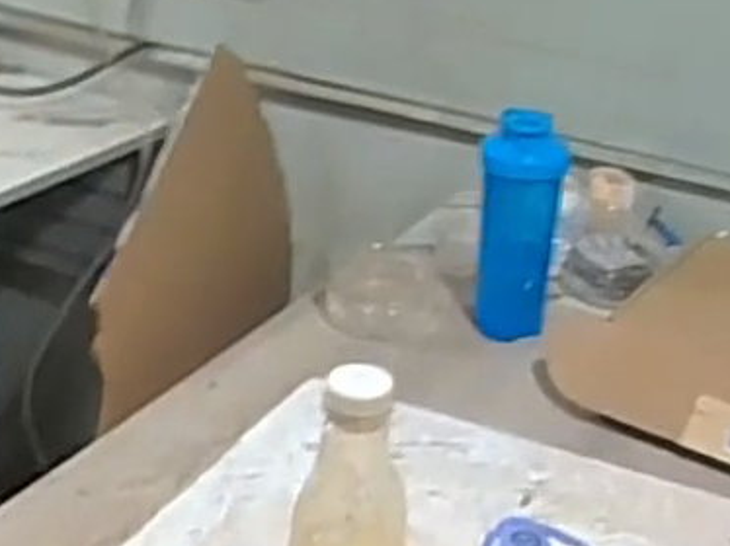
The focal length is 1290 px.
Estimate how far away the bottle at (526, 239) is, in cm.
129.0
